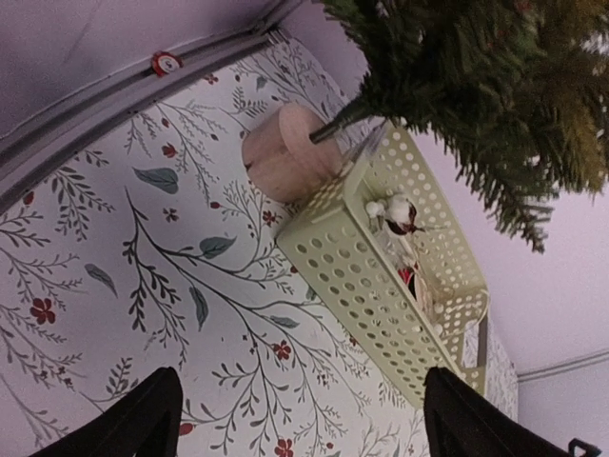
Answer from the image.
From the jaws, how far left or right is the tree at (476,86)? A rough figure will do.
Should be 83 mm right.
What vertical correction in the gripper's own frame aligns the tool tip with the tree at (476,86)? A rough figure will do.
It's 90 mm up.
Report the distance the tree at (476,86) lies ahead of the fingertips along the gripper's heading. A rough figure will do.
84 mm more.
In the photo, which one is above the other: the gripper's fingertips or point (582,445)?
In the photo, the gripper's fingertips are above point (582,445).
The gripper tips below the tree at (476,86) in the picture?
Yes.
